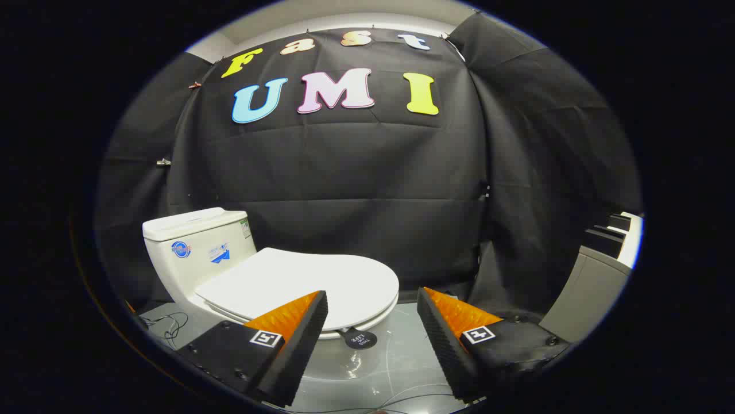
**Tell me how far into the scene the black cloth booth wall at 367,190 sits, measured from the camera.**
77.7 cm

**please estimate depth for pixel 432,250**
84.1 cm

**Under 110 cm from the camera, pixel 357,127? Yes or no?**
yes

